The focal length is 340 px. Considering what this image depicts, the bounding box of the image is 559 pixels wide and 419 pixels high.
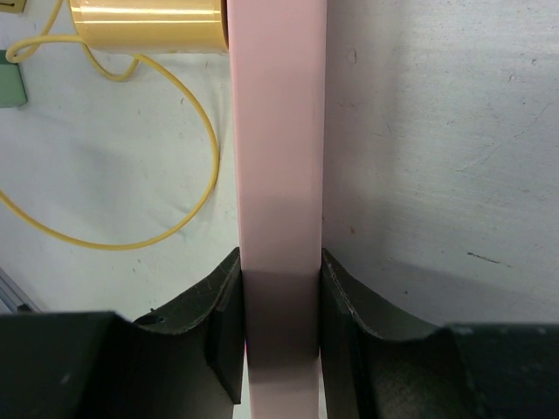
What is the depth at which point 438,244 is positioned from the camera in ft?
0.38

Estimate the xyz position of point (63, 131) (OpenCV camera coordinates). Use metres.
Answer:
(-0.177, -0.066, 0.269)

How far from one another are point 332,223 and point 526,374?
4.31 inches

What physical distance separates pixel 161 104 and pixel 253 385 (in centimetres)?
14.7

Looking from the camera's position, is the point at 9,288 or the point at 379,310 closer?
the point at 379,310

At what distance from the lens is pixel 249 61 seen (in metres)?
0.09

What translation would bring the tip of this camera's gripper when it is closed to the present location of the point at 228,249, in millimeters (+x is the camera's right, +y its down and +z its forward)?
(-30, 1, 36)

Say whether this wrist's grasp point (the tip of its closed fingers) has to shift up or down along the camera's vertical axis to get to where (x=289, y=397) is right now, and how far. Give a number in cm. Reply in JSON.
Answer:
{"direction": "down", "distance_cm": 5.0}

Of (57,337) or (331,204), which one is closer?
(57,337)

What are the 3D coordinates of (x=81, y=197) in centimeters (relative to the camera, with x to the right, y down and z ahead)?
(-17.0, -1.4, 28.2)

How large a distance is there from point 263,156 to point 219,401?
65 millimetres

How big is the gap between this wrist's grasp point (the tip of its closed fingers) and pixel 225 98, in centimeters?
7.6

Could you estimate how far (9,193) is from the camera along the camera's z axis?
0.40 metres

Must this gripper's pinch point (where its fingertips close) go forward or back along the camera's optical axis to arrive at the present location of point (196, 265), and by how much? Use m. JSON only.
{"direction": "forward", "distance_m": 0.058}

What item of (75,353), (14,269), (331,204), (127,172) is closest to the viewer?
(75,353)

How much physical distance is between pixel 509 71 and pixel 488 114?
1.2 cm

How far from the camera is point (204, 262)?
0.661ft

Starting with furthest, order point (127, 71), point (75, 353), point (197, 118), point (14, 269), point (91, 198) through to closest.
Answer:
point (14, 269) > point (91, 198) > point (127, 71) > point (197, 118) > point (75, 353)

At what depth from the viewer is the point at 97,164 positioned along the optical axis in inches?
9.83

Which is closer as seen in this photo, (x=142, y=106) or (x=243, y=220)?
(x=243, y=220)

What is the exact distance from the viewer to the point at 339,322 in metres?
0.09

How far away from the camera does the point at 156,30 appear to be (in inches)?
3.80

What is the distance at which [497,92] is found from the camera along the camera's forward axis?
0.10m

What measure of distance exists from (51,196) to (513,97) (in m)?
0.37

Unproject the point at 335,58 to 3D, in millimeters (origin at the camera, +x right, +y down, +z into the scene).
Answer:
(17, -55, 120)

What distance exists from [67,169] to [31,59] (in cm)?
8.8

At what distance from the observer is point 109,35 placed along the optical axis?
9.9cm
